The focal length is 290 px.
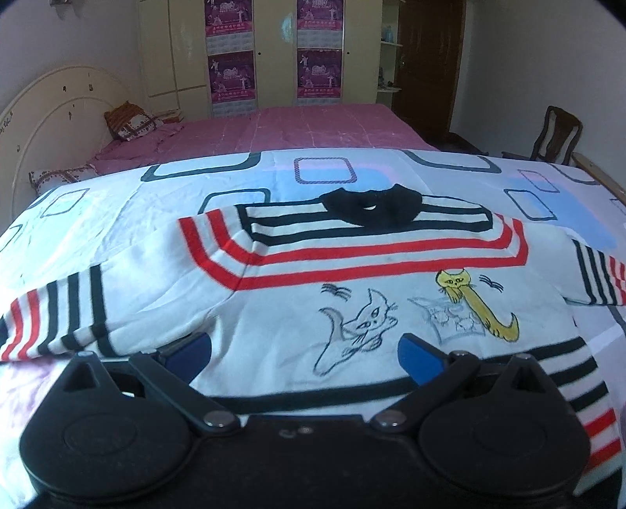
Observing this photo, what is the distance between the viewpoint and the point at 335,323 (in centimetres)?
26.2

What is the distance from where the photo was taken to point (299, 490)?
0.04 meters

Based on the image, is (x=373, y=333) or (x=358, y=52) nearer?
(x=373, y=333)

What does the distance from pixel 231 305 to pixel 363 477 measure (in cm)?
24.2

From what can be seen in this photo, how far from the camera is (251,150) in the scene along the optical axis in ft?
3.91

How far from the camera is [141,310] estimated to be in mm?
272

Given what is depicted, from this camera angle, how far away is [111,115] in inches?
53.25

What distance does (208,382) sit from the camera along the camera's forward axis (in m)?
0.21

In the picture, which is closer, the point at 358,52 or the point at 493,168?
the point at 493,168

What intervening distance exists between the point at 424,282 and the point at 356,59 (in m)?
2.54

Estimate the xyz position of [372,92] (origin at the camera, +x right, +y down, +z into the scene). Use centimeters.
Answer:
(60.8, -159.8, 229.0)

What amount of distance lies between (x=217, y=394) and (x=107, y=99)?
2007 millimetres

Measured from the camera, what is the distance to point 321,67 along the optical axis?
206.5 cm

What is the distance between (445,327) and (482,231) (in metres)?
0.20

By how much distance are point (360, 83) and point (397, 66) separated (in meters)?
0.73

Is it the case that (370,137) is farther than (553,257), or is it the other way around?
(370,137)

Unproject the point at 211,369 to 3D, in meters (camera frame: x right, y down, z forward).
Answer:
(-0.079, 0.086, 0.224)

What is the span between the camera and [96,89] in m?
1.16

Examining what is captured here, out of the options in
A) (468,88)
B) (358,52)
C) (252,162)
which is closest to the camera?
(252,162)

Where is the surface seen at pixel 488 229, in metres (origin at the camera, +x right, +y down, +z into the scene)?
(0.271, -0.056, 0.371)

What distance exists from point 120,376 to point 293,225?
315 millimetres

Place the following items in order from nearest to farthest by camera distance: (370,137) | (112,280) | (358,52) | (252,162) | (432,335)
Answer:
(432,335)
(112,280)
(252,162)
(370,137)
(358,52)

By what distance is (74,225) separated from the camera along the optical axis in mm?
389
